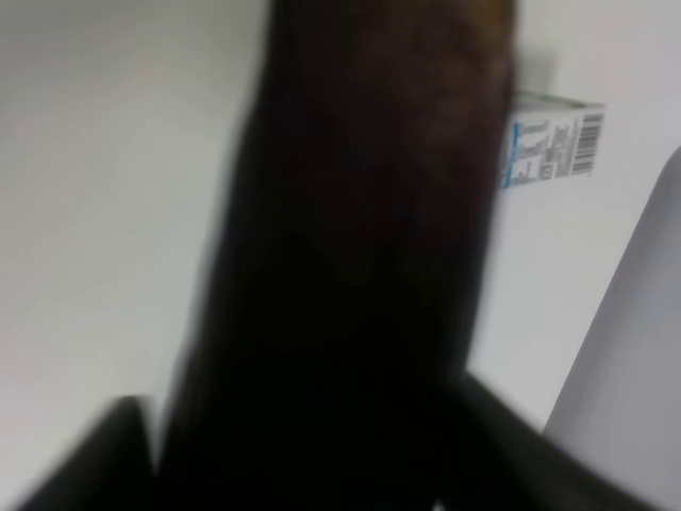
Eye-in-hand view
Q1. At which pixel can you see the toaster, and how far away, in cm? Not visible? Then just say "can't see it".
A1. can't see it

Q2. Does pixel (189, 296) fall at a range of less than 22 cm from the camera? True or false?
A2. False.

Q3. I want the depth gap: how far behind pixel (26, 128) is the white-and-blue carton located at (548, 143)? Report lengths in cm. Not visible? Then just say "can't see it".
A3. 8.9

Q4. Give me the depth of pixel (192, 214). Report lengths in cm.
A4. 29.0

